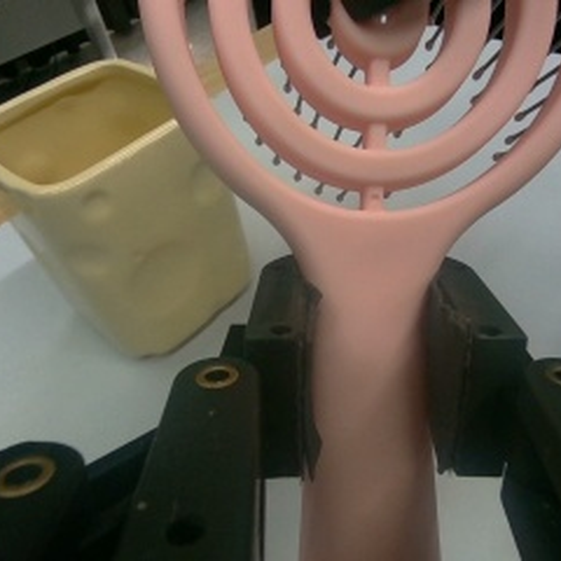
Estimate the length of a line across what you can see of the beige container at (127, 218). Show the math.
True size ≈ 13.0 cm
Edge pixels: (38, 87), (205, 321)
Apparent size = √((205 − 38)² + (321 − 87)²) = 287 px
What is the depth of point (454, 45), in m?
0.07
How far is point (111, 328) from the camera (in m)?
0.24
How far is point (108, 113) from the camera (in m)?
0.25
